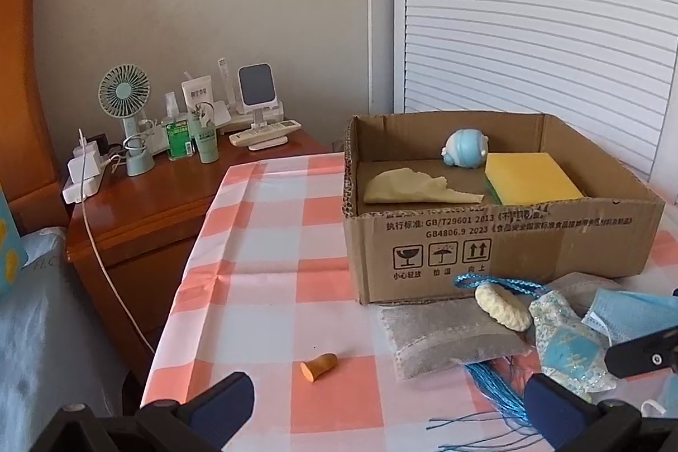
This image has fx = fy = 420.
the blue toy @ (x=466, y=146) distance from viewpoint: 0.432 m.
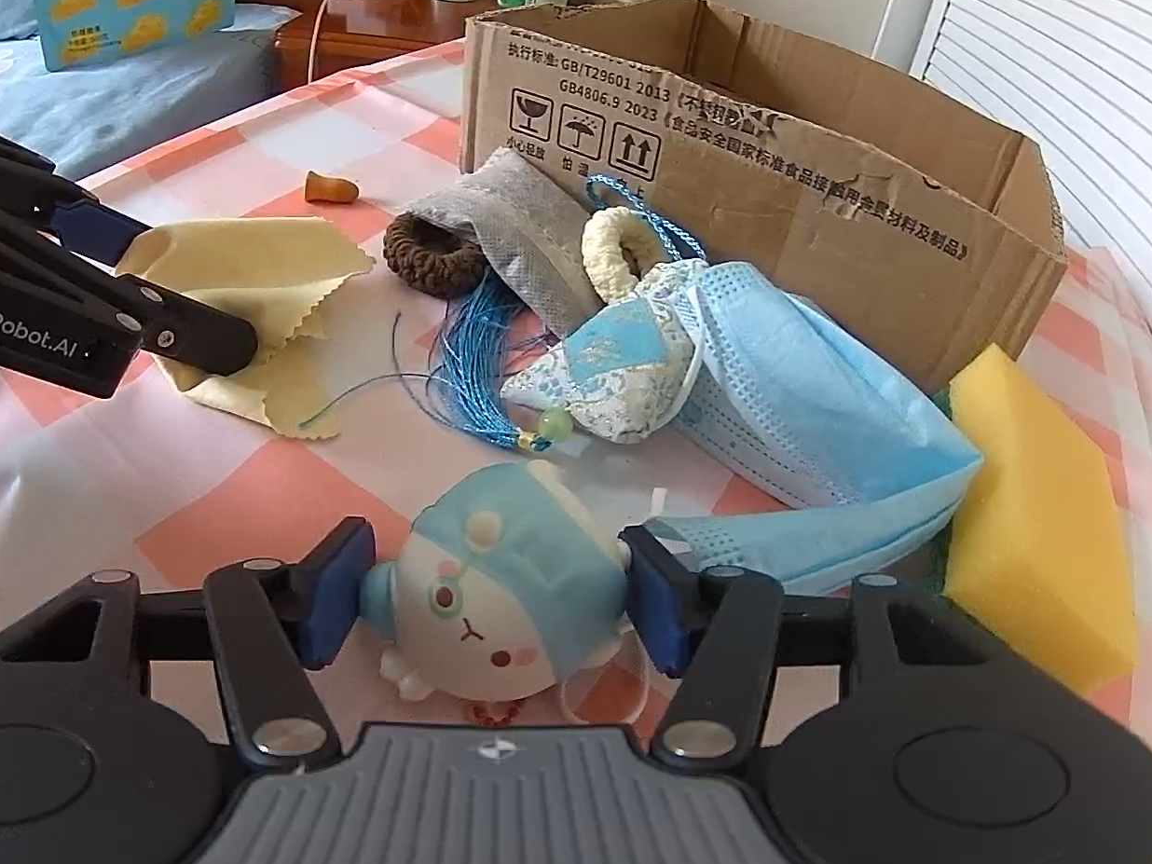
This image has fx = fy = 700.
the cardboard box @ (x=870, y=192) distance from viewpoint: 0.200 m.
